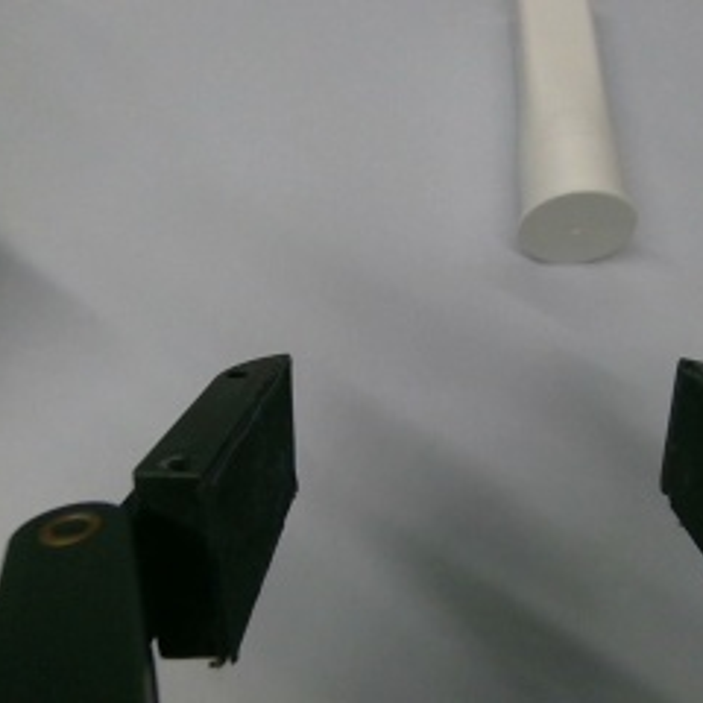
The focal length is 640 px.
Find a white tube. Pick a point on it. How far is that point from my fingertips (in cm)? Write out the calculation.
Where the fingertips would meet: at (468, 388), depth ~ 11.2 cm
White tube: at (575, 227), depth ~ 14.7 cm
Forward = object depth - fingertip depth = 14.7 - 11.2 = 3.5 cm
Right of the fingertips ~ 2.8 cm
Down from the fingertips ~ -3.5 cm
Straight-line distance = sqrt(forward**2 + right**2 + down**2) = sqrt(3.5**2 + 2.8**2 + (-3.5)**2) = 5.7 cm
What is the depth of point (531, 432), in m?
0.141
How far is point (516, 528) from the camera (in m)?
0.133
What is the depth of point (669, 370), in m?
0.146
